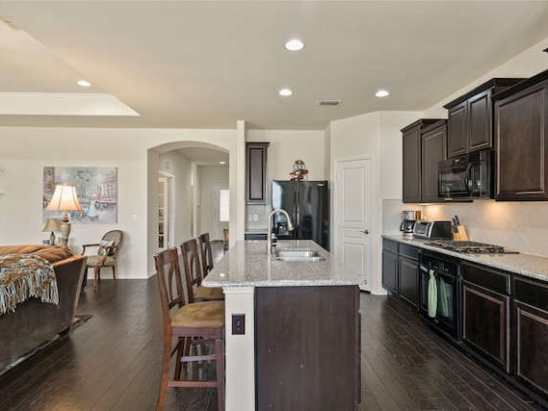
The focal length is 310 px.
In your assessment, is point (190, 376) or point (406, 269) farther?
point (406, 269)

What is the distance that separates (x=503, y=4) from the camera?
82.7 inches

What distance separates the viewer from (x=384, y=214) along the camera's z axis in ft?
15.1

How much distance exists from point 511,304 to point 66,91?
581 cm

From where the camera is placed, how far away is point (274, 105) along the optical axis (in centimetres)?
433

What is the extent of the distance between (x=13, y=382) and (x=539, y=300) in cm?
373

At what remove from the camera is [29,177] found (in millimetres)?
5636

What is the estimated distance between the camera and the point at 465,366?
8.33ft

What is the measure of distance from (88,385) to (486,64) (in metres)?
4.48

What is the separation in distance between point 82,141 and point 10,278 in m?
3.97

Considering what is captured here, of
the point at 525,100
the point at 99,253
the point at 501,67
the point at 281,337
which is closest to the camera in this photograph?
the point at 281,337

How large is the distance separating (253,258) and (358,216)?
2709mm

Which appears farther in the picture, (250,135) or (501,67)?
(250,135)

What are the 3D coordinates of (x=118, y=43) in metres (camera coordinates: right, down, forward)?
(-1.31, -1.37, 2.69)

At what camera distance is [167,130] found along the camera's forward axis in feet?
18.8

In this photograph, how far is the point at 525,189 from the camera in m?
2.36

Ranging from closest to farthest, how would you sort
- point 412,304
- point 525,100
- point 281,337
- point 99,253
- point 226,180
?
point 281,337, point 525,100, point 412,304, point 99,253, point 226,180

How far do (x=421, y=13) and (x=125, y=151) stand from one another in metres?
5.10

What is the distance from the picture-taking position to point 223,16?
2.30m

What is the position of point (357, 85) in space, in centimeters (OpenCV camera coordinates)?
(97, -139, 360)

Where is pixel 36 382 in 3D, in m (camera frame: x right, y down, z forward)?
(-1.78, 1.33, 2.40)

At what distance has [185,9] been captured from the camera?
7.25ft

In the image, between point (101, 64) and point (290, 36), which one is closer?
point (290, 36)
